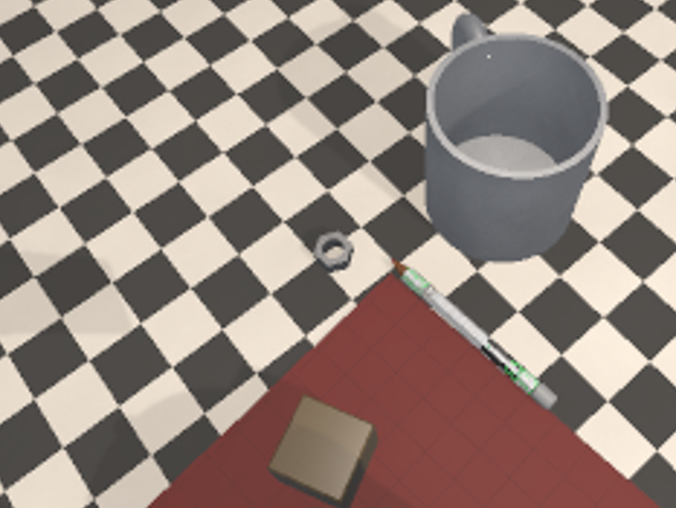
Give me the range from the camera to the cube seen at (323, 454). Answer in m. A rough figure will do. 0.28m.
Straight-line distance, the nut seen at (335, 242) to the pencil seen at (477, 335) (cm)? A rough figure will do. 8cm.
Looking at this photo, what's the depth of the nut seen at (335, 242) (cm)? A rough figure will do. 35cm.
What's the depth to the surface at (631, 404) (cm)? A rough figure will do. 31cm.
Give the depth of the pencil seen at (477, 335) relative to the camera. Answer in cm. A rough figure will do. 32cm.
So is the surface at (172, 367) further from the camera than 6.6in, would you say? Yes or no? Yes.
